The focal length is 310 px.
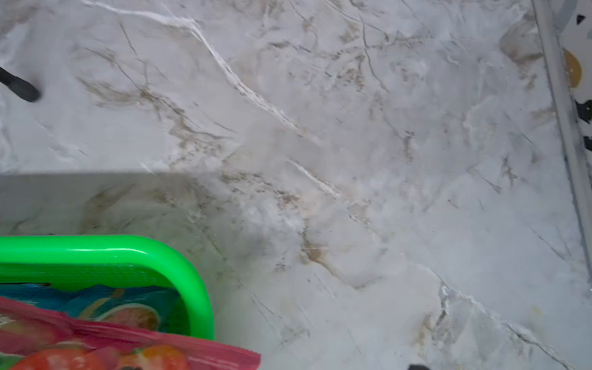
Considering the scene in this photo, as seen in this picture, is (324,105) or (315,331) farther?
(324,105)

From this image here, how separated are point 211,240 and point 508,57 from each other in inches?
15.31

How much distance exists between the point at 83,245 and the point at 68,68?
0.819 ft

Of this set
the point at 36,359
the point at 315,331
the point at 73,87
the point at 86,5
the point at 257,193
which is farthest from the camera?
the point at 86,5

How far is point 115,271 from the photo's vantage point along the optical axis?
23.5cm

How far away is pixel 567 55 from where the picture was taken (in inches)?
17.23

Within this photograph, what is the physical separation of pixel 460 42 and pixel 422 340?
31.6 cm

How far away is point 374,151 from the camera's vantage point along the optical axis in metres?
0.34

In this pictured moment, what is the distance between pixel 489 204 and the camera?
33.4 cm

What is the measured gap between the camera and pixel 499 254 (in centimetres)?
32.0

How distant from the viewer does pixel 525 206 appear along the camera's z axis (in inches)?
13.19

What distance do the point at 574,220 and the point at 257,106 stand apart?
35.0 cm

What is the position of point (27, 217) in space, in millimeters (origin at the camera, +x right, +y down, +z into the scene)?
(-288, 32, 304)

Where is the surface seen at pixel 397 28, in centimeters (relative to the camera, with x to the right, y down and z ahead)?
(11.9, -17.1, 38.5)

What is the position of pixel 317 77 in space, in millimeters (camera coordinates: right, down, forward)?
(23, -114, 364)

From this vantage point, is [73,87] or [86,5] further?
[86,5]

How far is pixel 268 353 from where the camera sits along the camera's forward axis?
28.3 cm

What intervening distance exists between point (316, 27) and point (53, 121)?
32.1 centimetres

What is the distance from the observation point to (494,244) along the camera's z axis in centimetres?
32.3

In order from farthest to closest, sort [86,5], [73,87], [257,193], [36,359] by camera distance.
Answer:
[86,5], [73,87], [257,193], [36,359]

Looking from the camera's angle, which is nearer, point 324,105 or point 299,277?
point 299,277

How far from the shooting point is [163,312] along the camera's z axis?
24.6 centimetres
